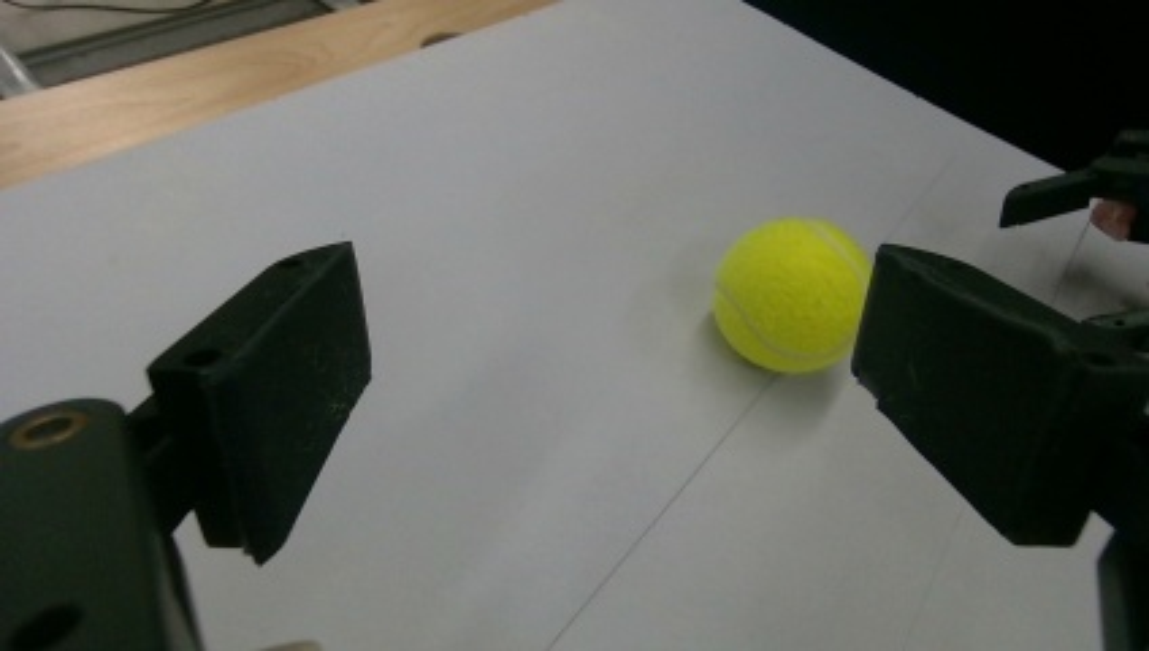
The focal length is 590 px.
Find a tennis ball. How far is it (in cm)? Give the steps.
Pixel: (792, 280)
Edges: (773, 370), (804, 218)
Apparent size = √((804 - 773)² + (370 - 218)²) = 155 px
Real size ≈ 6.4 cm
Distance = focal length · real size / apparent size = 590 · 6.4 / 155 = 24.4 cm
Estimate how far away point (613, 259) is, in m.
0.297
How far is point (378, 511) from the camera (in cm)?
20.3
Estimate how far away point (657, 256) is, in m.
0.304
